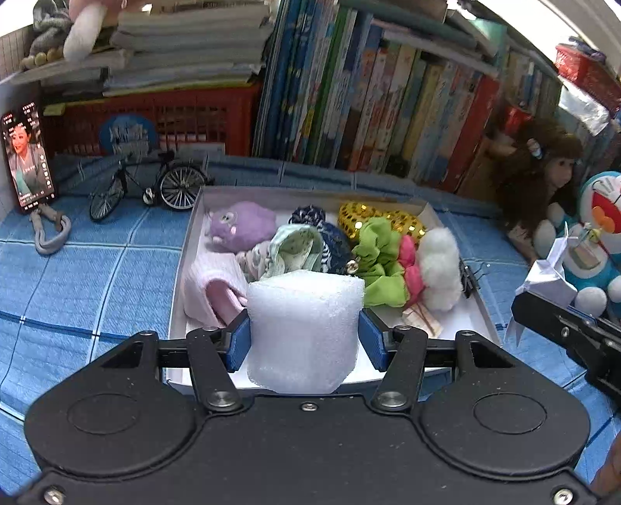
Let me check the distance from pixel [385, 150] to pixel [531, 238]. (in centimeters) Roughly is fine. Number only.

30

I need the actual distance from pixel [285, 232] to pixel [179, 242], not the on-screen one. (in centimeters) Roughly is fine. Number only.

15

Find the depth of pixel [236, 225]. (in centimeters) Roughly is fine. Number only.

28

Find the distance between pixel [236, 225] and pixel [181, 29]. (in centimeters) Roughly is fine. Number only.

24

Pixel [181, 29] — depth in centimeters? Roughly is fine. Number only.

24

